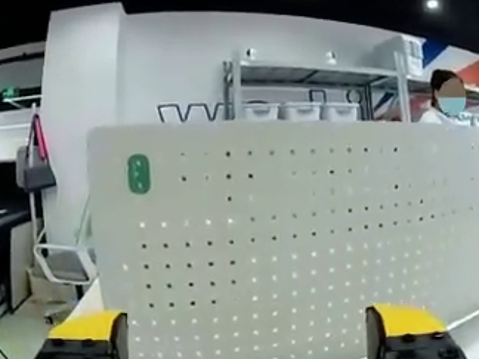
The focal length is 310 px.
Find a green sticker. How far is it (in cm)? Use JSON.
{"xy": [139, 167], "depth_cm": 34.3}
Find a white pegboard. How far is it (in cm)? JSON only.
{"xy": [271, 229], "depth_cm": 36.9}
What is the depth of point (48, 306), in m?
1.93
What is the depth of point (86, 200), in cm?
233.1
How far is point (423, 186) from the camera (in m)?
0.41
